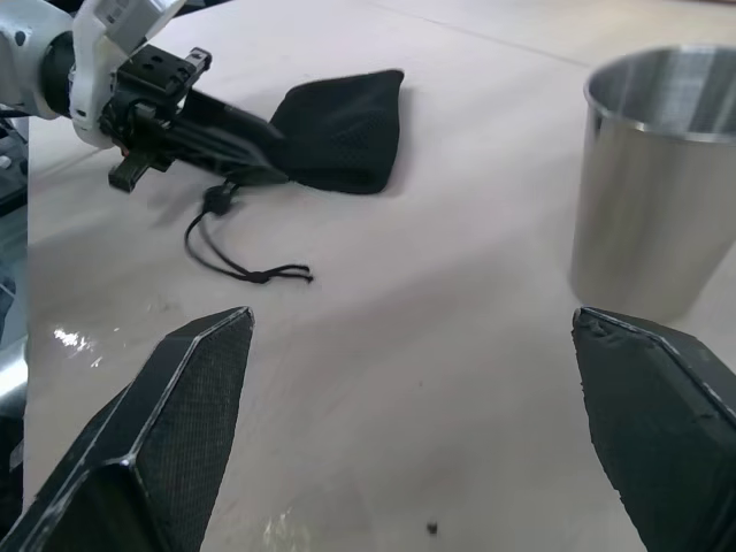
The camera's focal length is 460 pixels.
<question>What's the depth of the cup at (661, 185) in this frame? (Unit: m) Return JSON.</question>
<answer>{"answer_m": 0.14}</answer>
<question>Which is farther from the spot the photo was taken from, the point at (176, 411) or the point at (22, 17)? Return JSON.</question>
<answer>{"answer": "point at (22, 17)"}</answer>
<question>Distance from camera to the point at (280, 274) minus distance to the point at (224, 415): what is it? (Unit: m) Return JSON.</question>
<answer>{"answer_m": 0.14}</answer>
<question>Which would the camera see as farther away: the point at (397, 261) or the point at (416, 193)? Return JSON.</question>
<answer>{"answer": "point at (416, 193)"}</answer>
